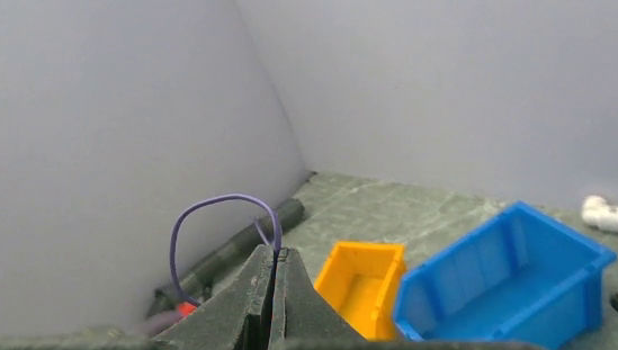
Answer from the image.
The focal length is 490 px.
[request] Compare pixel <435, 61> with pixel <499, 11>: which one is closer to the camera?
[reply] pixel <499, 11>
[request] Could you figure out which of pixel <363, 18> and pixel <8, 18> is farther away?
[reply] pixel <363, 18>
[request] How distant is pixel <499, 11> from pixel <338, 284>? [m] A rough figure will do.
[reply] 0.47 m
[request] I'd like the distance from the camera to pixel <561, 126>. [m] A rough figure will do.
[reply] 0.72 m
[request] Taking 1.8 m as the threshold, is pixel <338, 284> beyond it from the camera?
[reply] no
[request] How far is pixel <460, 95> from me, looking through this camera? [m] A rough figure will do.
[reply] 0.80 m
